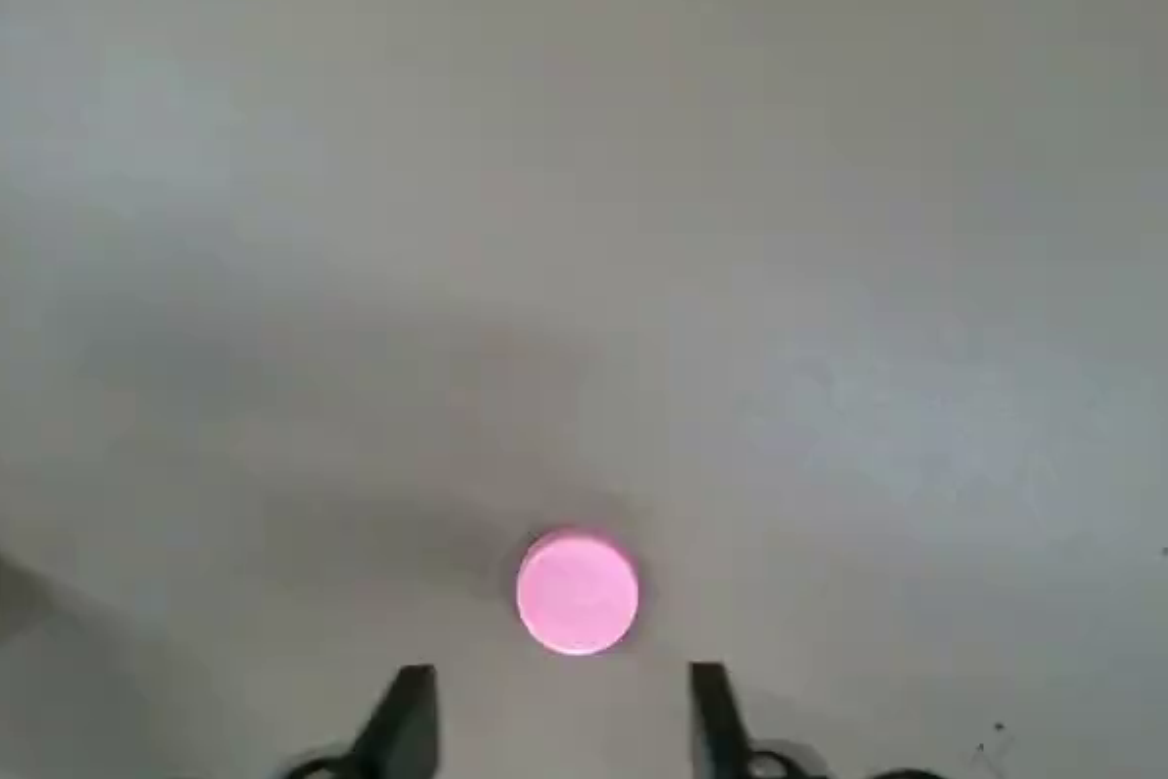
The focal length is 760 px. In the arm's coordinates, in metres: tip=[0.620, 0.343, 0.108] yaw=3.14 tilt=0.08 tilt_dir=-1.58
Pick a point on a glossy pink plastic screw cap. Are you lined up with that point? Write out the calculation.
Glossy pink plastic screw cap: at (578, 579)
Going straight down, the gripper lands at: (583, 586)
Offset right in the image ≈ -0.001 m
Offset up in the image ≈ 0.002 m
Image right, in the arm's axes = (cos(yaw), sin(yaw)) = (cos(3.14), sin(3.14)) = (-1.000, 0.002)
Image up, in the arm's axes = (-sin(yaw), cos(yaw)) = (-0.002, -1.000)
Move = offset right · image right + offset up · image up = -0.001 · (-1.000, 0.002) + 0.002 · (-0.002, -1.000) = (0.001, -0.002) m
New position = tip + move = (0.620, 0.343) + (0.001, -0.002) = (0.621, 0.341) m
Length of the move = √(0.001² + (-0.002)²) = 0.002 m
Lined up (within 0.02 m)? 0.002 < 0.02, so yes
